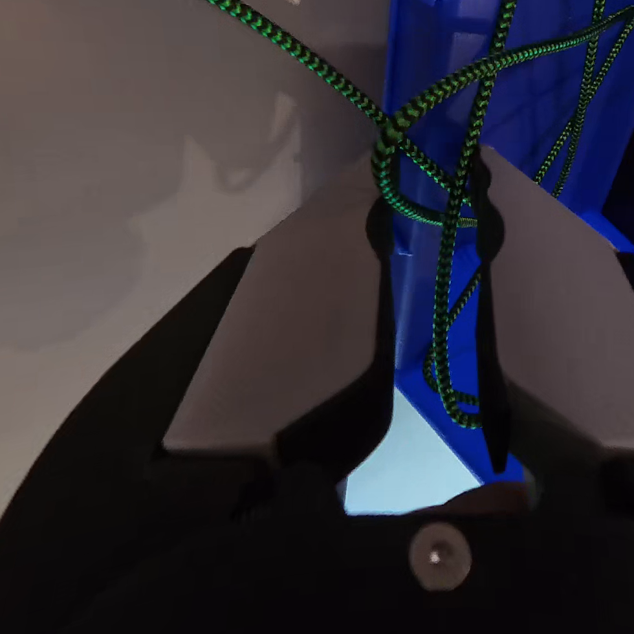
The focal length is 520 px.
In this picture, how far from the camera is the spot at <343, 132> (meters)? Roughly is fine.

~0.18 m

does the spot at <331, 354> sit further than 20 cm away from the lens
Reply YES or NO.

NO

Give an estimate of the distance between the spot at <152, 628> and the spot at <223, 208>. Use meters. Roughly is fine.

~0.15 m

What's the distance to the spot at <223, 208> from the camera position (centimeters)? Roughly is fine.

~19 cm

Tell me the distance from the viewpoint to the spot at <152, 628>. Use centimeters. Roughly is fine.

~6 cm

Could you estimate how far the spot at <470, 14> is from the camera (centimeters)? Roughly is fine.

~10 cm

